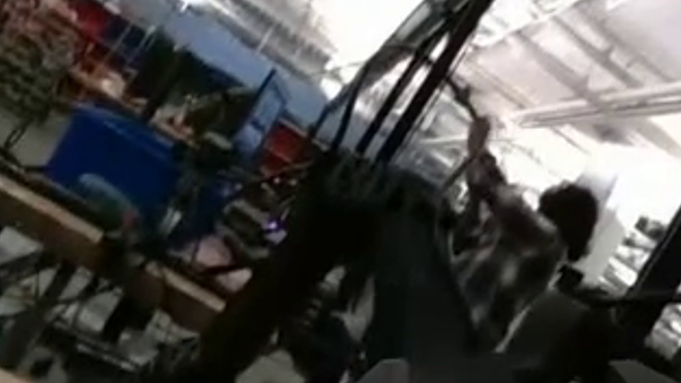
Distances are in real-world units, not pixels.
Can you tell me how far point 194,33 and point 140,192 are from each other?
3752mm

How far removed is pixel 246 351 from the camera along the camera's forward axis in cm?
62.9

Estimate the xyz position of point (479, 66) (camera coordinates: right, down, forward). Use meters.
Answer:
(1.033, -0.913, 5.216)

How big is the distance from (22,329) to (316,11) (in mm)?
3529

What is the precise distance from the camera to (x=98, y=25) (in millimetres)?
5561

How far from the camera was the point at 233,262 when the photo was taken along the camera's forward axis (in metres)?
2.09

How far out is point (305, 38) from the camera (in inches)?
216.34

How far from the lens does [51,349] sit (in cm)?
260.6

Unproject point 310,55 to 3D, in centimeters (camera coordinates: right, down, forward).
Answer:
(-19.7, -99.2, 548.9)

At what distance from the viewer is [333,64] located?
545.9 cm

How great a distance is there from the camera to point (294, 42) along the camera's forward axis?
5495 mm

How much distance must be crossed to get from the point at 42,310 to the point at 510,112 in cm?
352.0

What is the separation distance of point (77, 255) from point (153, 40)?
4.09m

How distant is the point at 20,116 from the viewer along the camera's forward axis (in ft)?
18.30

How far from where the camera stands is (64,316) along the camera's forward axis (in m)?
2.77

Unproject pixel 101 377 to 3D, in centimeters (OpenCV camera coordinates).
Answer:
(-84.2, 67.0, 261.5)
